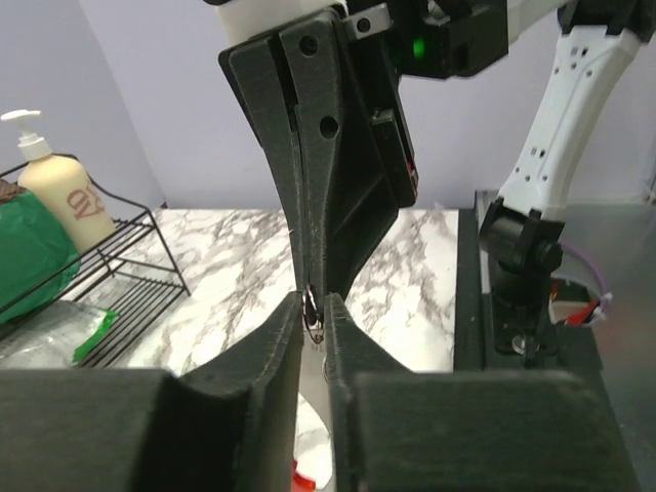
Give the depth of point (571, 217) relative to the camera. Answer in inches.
about 27.0 in
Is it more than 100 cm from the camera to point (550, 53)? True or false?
false
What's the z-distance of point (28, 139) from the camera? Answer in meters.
about 0.487 m
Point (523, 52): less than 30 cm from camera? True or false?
false
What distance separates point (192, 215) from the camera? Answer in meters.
about 0.918 m
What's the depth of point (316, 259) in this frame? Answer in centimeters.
about 16.3 cm
